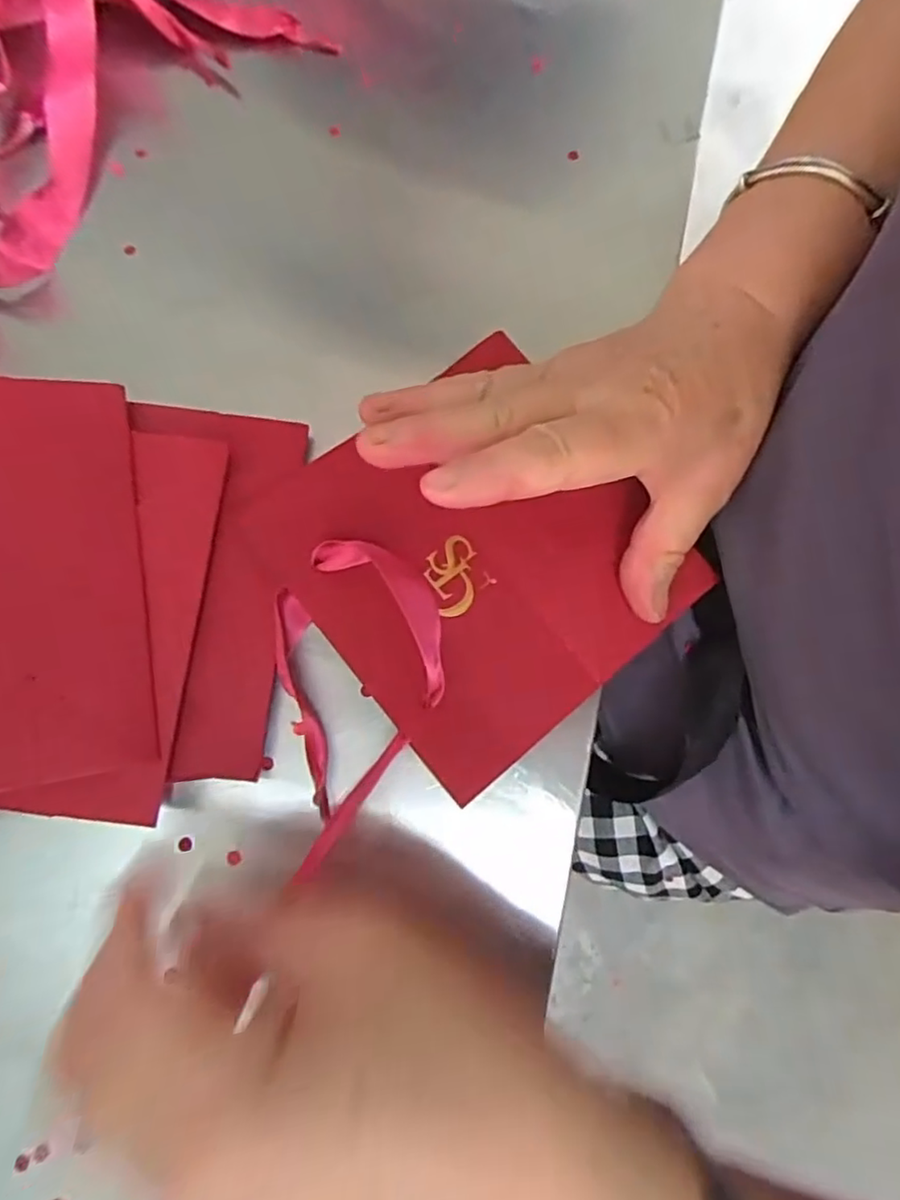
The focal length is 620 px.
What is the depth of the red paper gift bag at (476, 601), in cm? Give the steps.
Edge pixels: (331, 448), (551, 732)
True span ≈ 13.9 cm
Span in pixels = √((551 - 331)² + (732 - 448)²) = 359 px
Distance from the camera = focal length × true span / span in pixels = 620 × 13.9 / 359 = 24.0 cm
